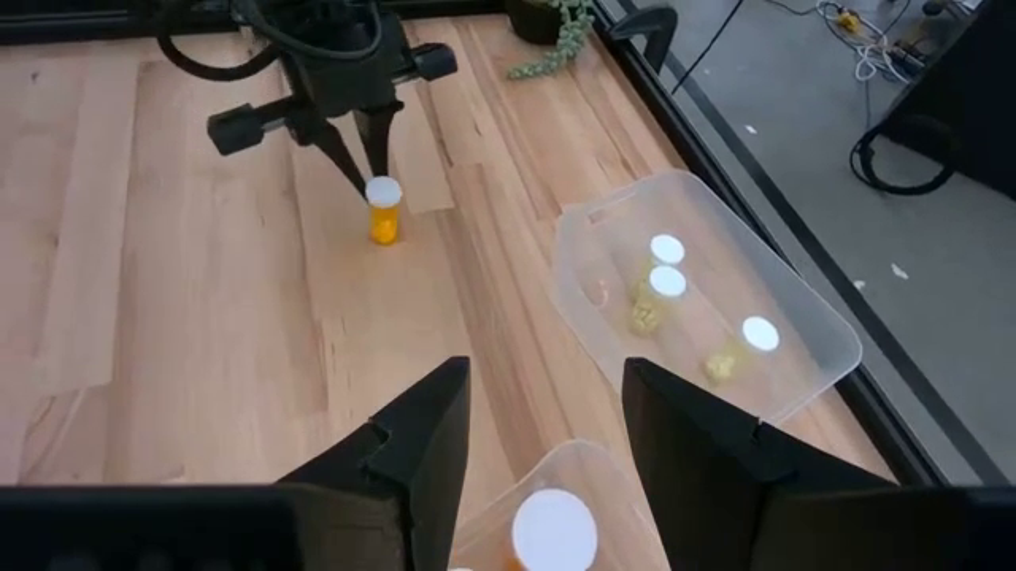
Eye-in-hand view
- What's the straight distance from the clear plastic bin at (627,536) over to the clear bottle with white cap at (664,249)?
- Around 0.203 meters.
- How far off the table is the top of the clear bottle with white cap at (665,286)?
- It reaches 0.066 meters.
